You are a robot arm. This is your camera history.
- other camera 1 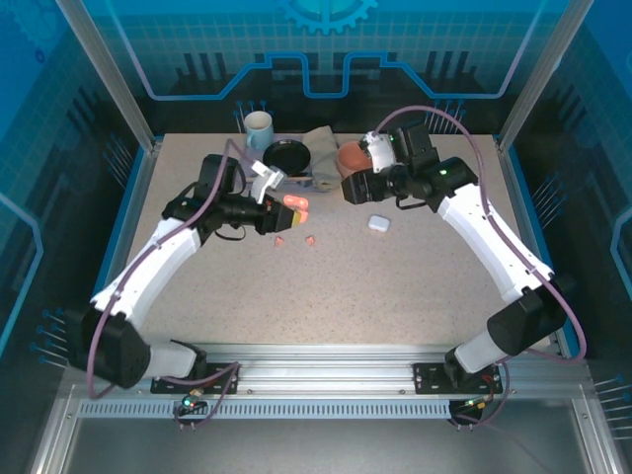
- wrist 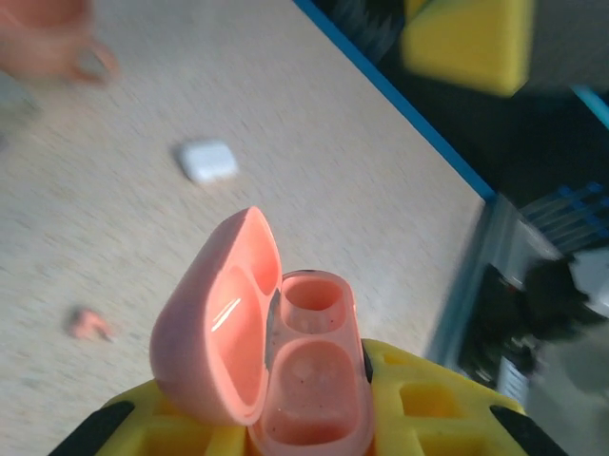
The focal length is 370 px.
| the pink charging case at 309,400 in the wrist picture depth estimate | 6 centimeters. |
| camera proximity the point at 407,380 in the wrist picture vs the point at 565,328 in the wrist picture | The point at 407,380 in the wrist picture. |
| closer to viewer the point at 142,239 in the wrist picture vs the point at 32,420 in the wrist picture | The point at 32,420 in the wrist picture. |
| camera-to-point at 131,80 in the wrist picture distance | 41 centimeters. |
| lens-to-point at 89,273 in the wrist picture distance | 31 centimeters. |
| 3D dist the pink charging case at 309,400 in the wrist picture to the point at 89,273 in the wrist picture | 30 centimeters. |
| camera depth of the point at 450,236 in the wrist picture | 59 centimeters. |
